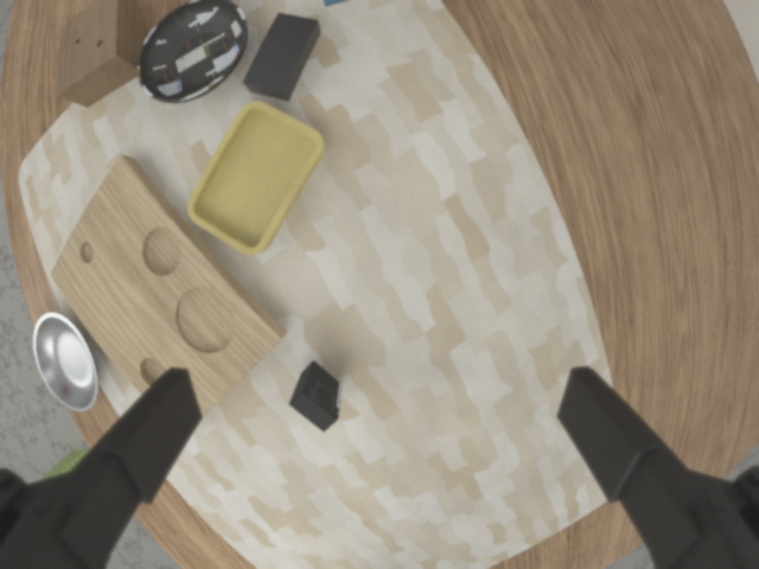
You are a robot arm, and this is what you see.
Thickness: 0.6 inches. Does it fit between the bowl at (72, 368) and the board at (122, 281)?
no
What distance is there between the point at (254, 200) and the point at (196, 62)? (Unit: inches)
about 4.8 inches
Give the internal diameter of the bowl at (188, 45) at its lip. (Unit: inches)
about 3.3 inches
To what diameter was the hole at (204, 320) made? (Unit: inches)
about 1.8 inches
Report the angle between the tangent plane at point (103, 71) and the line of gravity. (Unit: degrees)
about 1 deg
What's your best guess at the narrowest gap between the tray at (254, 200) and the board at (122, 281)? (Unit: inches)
about 0.3 inches
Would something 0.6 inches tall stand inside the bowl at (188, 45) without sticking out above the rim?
yes
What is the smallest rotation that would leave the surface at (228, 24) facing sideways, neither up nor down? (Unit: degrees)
about 55 deg
